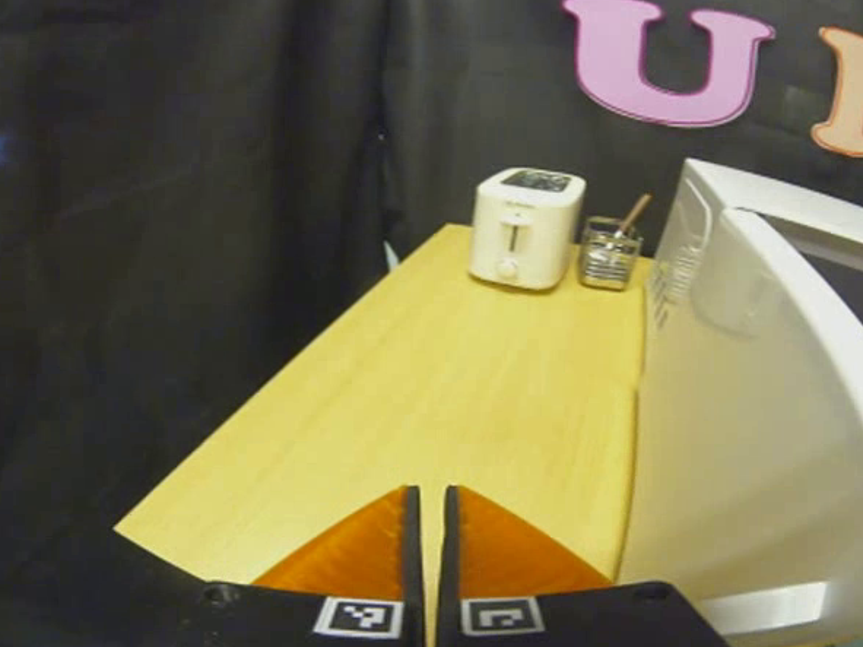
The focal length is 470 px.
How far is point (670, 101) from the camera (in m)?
0.58
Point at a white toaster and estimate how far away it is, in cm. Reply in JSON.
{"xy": [524, 228], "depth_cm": 56.8}
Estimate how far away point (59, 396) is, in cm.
39.6
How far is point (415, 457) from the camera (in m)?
0.38
